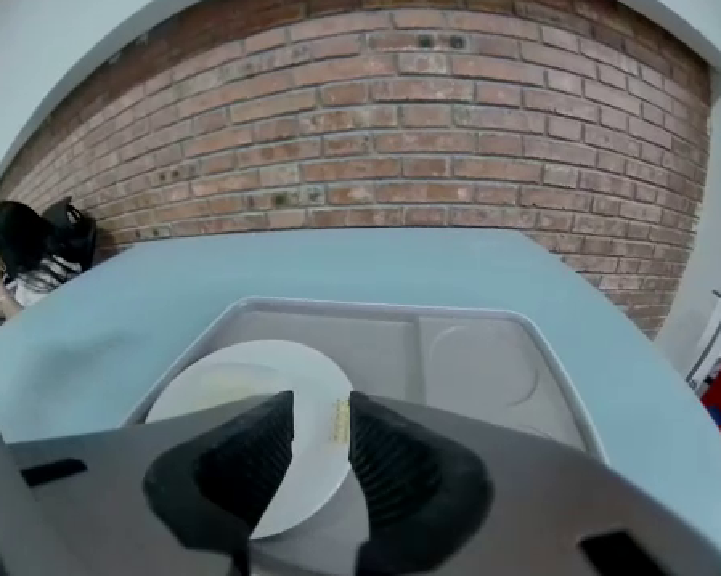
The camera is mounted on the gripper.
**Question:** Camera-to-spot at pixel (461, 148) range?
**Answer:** I'd estimate 51.4 cm.

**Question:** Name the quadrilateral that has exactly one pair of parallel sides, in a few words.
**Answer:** A trapezoid (or trapezium)

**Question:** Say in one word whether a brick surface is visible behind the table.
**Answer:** Yes

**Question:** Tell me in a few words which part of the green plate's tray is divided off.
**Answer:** The plate is white, not green.

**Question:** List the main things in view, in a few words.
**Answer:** Brick wall, table, tray, plate, gripper, dark bag-like item

